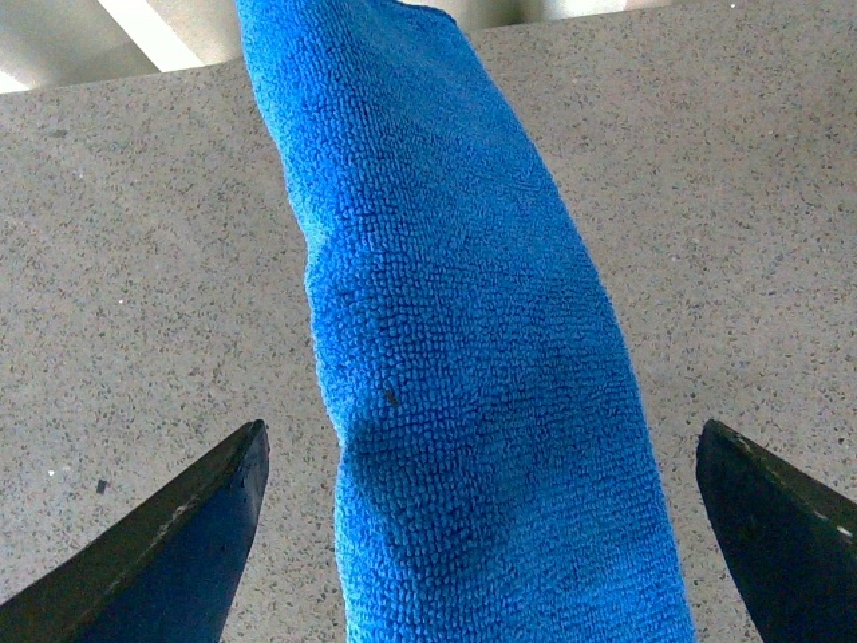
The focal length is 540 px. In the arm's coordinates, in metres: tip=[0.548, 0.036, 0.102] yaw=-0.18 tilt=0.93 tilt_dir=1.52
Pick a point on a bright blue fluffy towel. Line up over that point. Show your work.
Bright blue fluffy towel: at (501, 515)
Going straight down, the gripper lands at: (476, 445)
Error right in the image ≈ 0.004 m
Error up in the image ≈ -0.012 m
Image right, in the arm's axes = (cos(yaw), sin(yaw)) = (cos(-0.18), sin(-0.18)) = (0.984, -0.179)
Image up, in the arm's axes = (-sin(yaw), cos(yaw)) = (0.179, 0.984)
Move = error right * image right + error up * image up = 0.004 * (0.984, -0.179) + (-0.012) * (0.179, 0.984) = (0.002, -0.013) m
New position = tip + move = (0.548, 0.036) + (0.002, -0.013) = (0.550, 0.023) m
Length of the move = sqrt(0.002^2 + (-0.013)^2) = 0.013 m
Lined up already (within 0.02 m)? 0.013 < 0.02, so yes
